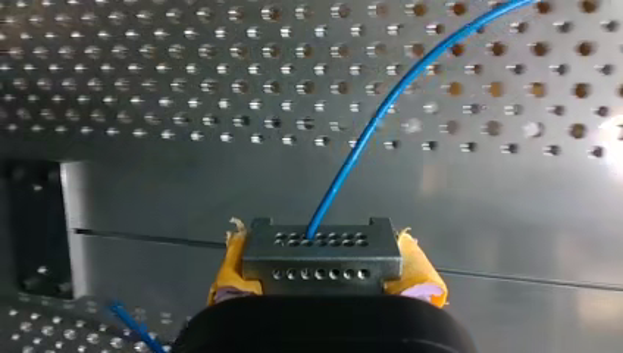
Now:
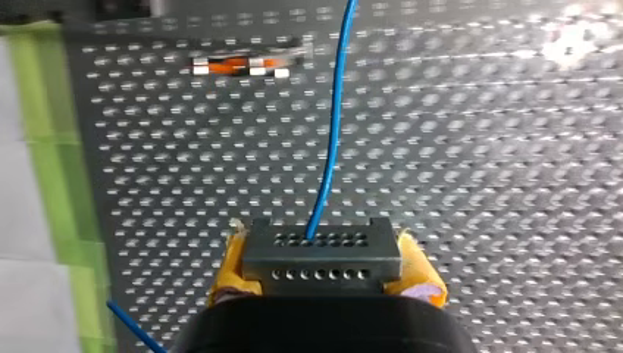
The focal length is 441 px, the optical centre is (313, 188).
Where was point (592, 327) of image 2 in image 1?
out of view
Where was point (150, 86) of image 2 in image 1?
out of view
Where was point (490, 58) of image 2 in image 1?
out of view
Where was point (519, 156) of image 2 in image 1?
out of view
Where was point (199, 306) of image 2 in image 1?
out of view
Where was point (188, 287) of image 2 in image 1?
out of view
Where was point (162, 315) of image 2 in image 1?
out of view
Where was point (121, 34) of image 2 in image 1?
[48, 306]
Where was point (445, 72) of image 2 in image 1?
out of view
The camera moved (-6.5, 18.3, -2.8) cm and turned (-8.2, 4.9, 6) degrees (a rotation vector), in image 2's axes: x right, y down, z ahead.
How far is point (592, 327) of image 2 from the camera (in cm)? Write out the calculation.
Match in image 1: out of view, so can't triangulate
Depth by eye ~ 37.3 cm
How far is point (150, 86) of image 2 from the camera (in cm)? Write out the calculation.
Match in image 1: out of view, so can't triangulate
Depth by eye ~ 36.0 cm
